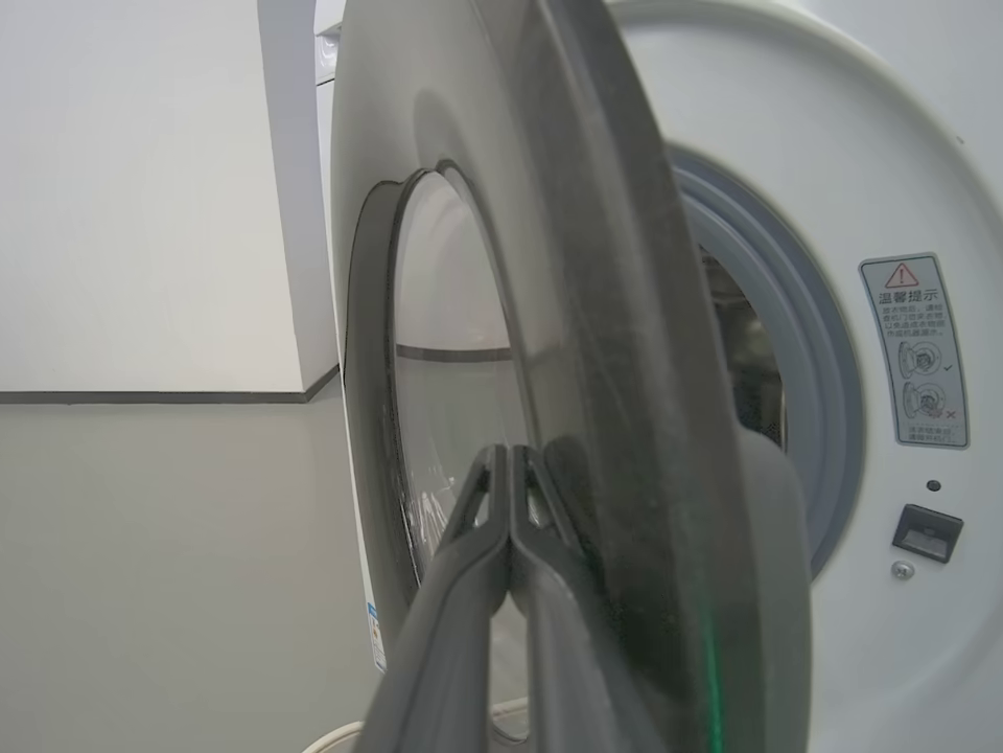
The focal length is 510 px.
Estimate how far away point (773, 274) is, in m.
0.218
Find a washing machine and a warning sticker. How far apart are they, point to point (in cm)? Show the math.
Washing machine: at (773, 218), depth ≈ 21.3 cm
Warning sticker: at (904, 283), depth ≈ 18.7 cm
Gap across the image ≈ 4.8 cm
Depth gap = 21.3 − 18.7 = 2.6 cm
Straight-line distance = √(gap across the image² + depth gap²) = √(4.8² + 2.6²) = 5.5 cm
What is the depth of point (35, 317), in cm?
144.7
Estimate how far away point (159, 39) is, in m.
1.199
